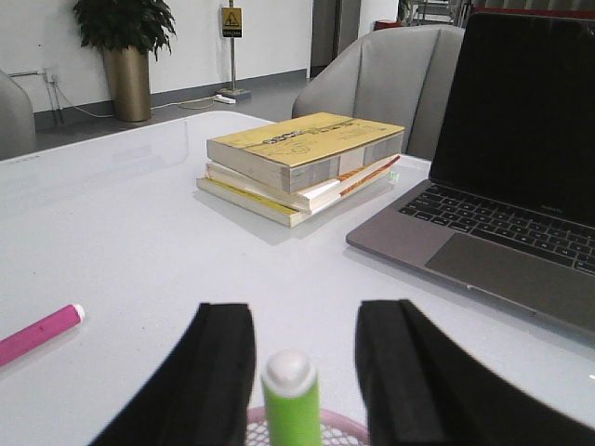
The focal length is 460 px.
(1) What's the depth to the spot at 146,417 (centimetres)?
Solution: 7.6 centimetres
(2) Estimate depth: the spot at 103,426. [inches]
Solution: 10.5 inches
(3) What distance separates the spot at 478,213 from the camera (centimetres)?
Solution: 51.8 centimetres
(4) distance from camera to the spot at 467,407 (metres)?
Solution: 0.072 metres
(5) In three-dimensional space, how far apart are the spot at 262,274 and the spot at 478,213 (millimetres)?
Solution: 265 millimetres
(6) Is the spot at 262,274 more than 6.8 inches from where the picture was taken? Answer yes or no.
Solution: yes
